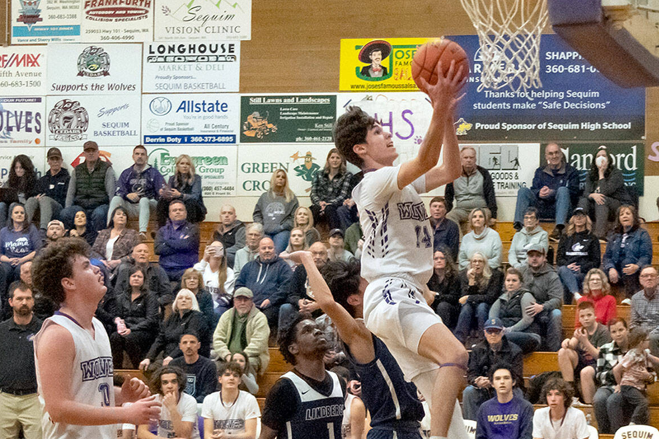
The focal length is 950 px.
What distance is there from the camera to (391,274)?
4.79 m

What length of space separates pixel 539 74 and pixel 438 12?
1.89 m

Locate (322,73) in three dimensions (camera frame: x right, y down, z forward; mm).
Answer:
(-110, -2352, 15257)

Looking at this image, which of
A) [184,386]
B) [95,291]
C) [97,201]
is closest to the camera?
[95,291]

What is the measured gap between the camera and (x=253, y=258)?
12.2 m

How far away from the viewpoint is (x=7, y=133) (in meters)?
15.6

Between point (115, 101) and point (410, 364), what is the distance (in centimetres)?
1175

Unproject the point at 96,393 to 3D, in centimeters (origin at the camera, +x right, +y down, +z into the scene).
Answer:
(-103, 77, 417)

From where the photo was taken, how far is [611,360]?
387 inches

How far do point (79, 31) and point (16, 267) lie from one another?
4810mm

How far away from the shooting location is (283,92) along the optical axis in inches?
601

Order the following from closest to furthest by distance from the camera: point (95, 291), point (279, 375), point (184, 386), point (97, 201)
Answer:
point (95, 291), point (184, 386), point (279, 375), point (97, 201)

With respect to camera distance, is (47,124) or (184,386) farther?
(47,124)

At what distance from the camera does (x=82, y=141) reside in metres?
15.4

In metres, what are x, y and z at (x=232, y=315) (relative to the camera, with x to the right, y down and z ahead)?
(-1.12, 1.12, 10.94)

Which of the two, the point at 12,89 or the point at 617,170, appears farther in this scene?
the point at 12,89

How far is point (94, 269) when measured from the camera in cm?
429

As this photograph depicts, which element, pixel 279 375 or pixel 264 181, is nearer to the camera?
pixel 279 375

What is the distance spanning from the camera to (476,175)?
13297 mm

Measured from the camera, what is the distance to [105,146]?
50.4 feet

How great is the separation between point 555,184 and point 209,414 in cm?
651

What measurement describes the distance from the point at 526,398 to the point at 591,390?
67 centimetres

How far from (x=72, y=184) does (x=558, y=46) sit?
7649mm
